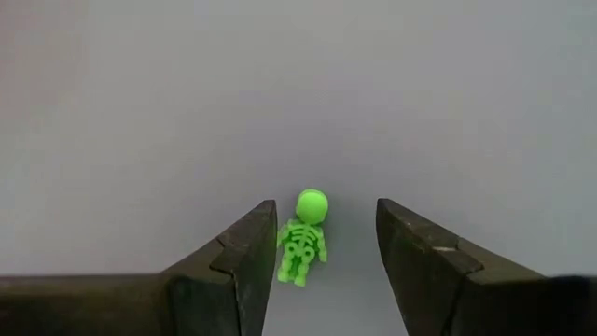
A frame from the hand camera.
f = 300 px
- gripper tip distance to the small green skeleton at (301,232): 10 millimeters
